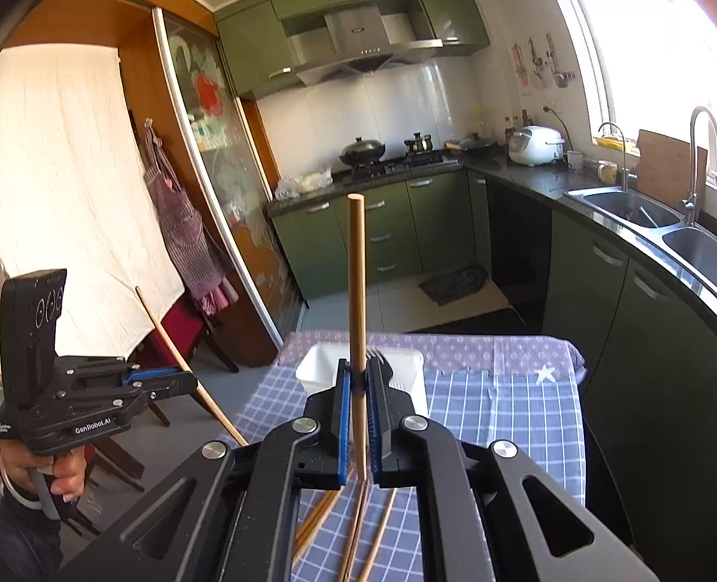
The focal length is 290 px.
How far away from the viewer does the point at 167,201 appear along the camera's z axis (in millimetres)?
1072

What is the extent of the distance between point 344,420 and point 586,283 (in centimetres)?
98.7

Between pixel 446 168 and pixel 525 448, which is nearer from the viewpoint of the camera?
pixel 525 448

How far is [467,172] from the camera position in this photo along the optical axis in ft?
5.185

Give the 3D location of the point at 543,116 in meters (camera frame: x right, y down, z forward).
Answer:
(1.115, -1.056, 1.232)

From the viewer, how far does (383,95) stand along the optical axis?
180.8 cm

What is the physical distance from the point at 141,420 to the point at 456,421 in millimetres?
2135

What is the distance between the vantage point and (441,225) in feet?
5.936

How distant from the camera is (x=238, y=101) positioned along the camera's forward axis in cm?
150.8

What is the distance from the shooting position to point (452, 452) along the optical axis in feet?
0.216

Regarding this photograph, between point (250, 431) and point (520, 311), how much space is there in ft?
4.682

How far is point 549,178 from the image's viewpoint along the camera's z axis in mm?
1013

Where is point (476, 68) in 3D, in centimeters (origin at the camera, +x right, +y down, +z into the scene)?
(92.3, -173.7, 160.0)

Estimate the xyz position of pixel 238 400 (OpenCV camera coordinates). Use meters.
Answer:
(-0.694, 0.630, 1.488)

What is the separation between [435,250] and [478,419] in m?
1.647

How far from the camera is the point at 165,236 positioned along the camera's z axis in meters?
1.130

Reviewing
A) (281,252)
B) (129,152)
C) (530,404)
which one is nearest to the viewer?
(530,404)

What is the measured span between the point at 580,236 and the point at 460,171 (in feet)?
3.492

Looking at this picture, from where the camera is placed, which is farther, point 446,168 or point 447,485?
point 446,168

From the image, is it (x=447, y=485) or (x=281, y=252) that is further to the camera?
(x=281, y=252)

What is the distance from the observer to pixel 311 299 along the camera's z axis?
2.113 meters

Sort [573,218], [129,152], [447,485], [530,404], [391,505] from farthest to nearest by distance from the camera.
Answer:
1. [129,152]
2. [573,218]
3. [530,404]
4. [391,505]
5. [447,485]

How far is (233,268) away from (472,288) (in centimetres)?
145.8
